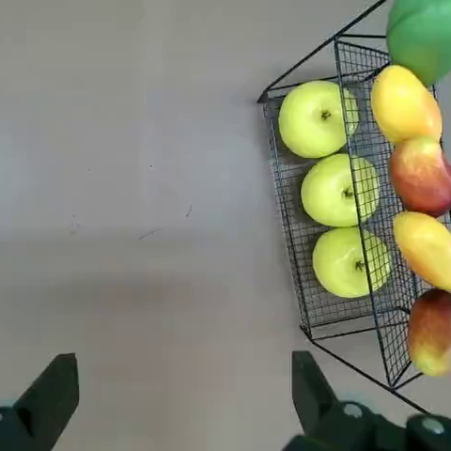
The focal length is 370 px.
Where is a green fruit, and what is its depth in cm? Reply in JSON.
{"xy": [430, 33], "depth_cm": 33.2}
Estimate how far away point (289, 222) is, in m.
0.607
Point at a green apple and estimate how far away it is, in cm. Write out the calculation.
Location: (329, 196)
Edges: (301, 190), (379, 190)
Apparent size = 379 − 301 = 78 px
Real size ≈ 10.7 cm
Depth = focal length × real size / apparent size = 370 × 10.7 / 78 = 50.8 cm
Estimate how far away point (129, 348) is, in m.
0.625
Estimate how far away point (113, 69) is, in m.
0.587
